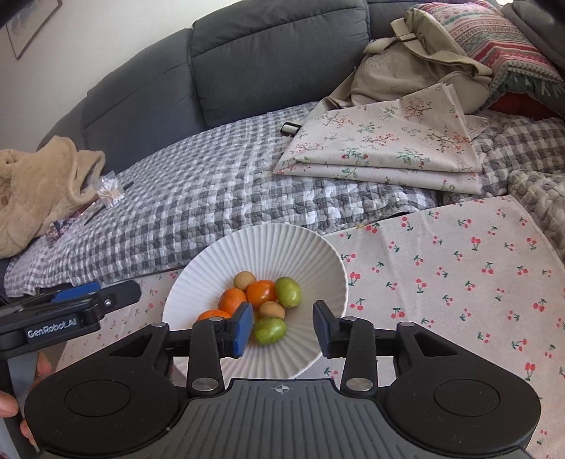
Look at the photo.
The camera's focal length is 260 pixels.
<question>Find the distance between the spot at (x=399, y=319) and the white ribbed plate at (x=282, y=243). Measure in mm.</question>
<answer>166 mm</answer>
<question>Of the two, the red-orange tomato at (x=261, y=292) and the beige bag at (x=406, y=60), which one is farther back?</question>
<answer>the beige bag</answer>
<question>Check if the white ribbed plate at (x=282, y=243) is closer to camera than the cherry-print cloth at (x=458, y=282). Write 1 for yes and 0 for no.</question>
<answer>0</answer>
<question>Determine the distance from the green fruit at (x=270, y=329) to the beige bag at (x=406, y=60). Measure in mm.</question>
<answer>589 mm</answer>
